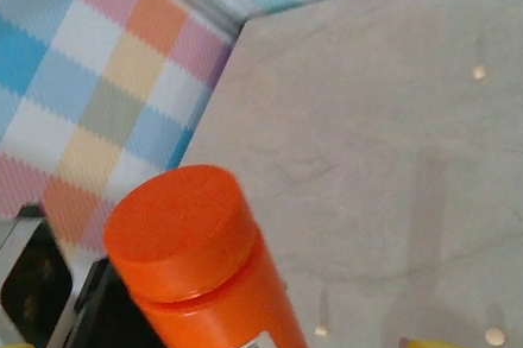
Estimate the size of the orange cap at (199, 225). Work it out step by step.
True size ~ 4.6 cm
Opposite edges: (115, 268), (246, 202)
Size in pixels = sqrt((246 - 115)**2 + (268 - 202)**2) = 147 px
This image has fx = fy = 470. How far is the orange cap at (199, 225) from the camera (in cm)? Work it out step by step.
Depth = focal length * true size / size in pixels = 470 * 4.6 / 147 = 14.7 cm
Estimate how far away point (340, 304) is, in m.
0.42
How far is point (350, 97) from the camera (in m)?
0.52
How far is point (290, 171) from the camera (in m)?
0.55
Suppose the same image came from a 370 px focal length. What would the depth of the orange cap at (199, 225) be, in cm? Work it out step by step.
Depth = focal length * true size / size in pixels = 370 * 4.6 / 147 = 11.6 cm
